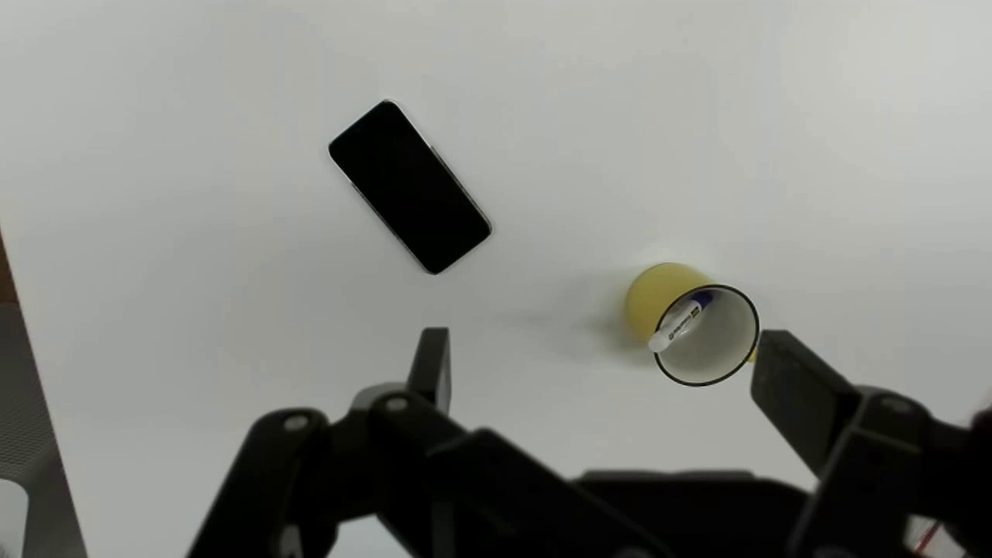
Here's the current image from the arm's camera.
<question>What width must the gripper clear to close on the phone? Answer in a sentence.</question>
<answer>It measures about 73 mm.</answer>
<question>I need the length of the phone. Tell me briefly.</question>
<answer>Around 146 mm long.</answer>
<question>How far do you reckon the mug at (707,353) is from the phone at (401,177)? Tell me briefly.</question>
<answer>Just about 323 mm.</answer>
